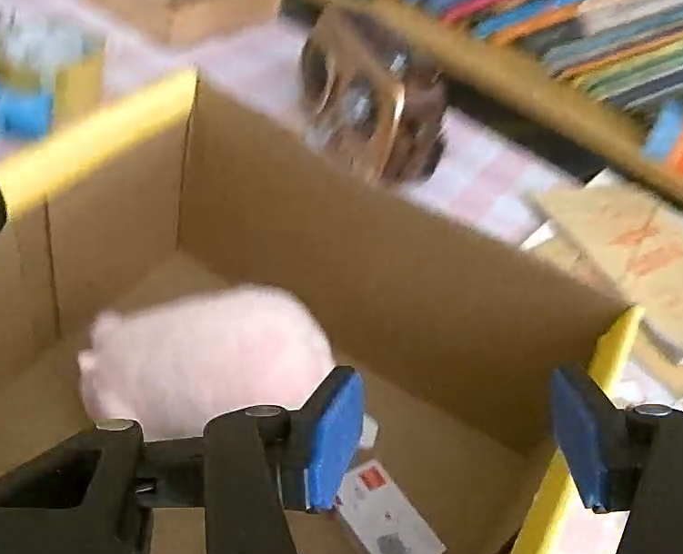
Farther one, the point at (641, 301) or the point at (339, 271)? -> point at (641, 301)
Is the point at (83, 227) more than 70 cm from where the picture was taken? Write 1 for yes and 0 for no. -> 0
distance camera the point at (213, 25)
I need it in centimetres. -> 58
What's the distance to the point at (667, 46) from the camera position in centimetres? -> 52
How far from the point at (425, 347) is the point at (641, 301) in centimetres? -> 20
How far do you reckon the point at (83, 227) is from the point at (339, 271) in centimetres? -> 12
